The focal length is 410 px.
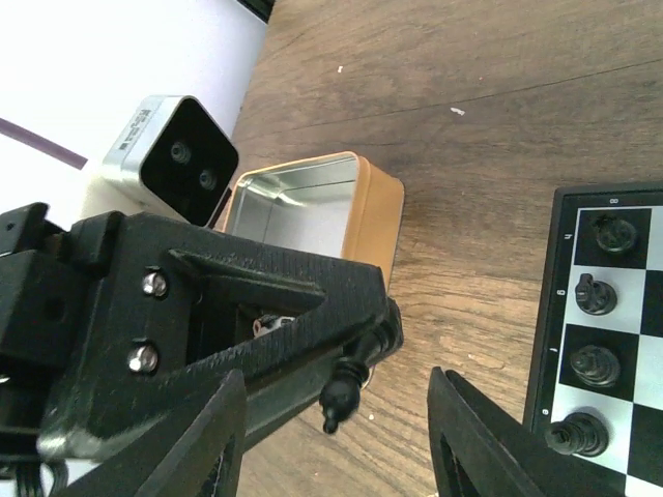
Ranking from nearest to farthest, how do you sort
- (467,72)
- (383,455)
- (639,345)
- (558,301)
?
(639,345), (558,301), (383,455), (467,72)

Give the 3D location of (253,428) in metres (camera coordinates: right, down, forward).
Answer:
(-0.022, 0.053, 0.118)

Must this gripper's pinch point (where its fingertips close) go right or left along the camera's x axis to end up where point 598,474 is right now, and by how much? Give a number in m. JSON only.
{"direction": "right", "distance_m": 0.124}

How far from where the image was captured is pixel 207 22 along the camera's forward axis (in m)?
0.628

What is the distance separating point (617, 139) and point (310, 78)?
1.161 ft

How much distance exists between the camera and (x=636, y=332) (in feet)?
0.624

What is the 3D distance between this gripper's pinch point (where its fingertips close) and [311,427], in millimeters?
273

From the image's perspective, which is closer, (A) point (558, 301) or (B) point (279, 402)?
(B) point (279, 402)

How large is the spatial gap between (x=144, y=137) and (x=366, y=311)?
105 mm

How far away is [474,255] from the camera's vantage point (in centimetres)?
27.8

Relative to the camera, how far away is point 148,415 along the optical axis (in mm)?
92

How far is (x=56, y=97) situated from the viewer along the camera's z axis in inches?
20.11

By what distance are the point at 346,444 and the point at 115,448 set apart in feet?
0.828

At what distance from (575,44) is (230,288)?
281mm

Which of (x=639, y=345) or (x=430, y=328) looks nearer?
(x=639, y=345)

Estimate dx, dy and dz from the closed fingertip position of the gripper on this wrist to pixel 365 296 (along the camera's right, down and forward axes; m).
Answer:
(0.008, -0.022, 0.010)

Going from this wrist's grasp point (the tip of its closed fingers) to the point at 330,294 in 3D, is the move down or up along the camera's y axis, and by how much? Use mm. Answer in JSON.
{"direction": "up", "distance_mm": 22}

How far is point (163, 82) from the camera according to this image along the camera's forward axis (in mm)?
595

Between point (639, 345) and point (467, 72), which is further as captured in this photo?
point (467, 72)

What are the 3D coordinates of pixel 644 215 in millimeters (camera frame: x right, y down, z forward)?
(158, -16, 200)

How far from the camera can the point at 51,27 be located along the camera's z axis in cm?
50.0

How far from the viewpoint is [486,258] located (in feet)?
0.891

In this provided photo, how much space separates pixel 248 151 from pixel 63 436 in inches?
19.60

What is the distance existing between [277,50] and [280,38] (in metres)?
0.020

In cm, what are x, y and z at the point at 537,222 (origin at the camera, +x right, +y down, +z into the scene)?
(13.1, -1.7, 25.4)

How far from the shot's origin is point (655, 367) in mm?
182

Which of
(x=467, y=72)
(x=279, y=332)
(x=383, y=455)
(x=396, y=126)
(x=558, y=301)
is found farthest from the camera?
(x=396, y=126)
